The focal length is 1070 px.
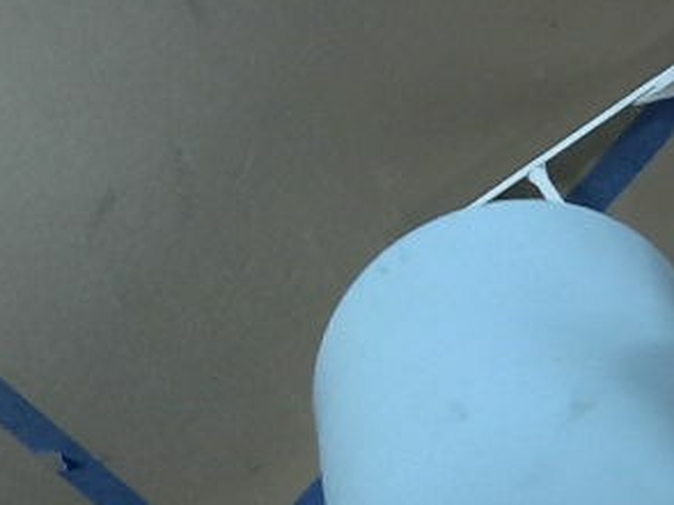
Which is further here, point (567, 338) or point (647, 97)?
point (647, 97)

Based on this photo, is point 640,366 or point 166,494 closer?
point 640,366

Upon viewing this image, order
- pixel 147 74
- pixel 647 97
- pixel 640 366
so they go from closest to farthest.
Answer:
pixel 640 366 → pixel 647 97 → pixel 147 74

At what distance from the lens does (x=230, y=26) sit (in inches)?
11.00

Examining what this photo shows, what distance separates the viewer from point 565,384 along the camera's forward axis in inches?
5.80

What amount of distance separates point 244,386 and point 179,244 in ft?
0.134

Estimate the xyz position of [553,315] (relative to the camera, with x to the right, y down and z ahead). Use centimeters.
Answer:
(3.2, 0.9, 15.7)

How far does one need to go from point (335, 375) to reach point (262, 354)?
0.364 ft

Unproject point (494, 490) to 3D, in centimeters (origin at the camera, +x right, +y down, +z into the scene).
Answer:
(2.1, 3.1, 13.9)

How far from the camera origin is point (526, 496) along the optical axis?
0.136m

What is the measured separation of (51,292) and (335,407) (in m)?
0.142

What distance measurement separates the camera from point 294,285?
0.929 feet

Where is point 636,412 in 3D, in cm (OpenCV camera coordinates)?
(4.1, 2.2, 14.4)

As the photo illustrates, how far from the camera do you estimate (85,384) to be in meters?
0.295

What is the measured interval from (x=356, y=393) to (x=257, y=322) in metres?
0.121

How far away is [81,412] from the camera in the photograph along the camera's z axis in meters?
0.296

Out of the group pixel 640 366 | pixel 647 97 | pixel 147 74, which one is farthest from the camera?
pixel 147 74

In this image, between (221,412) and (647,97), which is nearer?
(647,97)

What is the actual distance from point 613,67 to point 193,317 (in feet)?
0.415

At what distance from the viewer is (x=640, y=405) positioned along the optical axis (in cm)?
14.5

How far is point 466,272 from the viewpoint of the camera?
16.6 centimetres

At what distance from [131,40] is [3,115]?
3.9cm

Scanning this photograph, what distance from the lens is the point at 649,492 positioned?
13.5cm
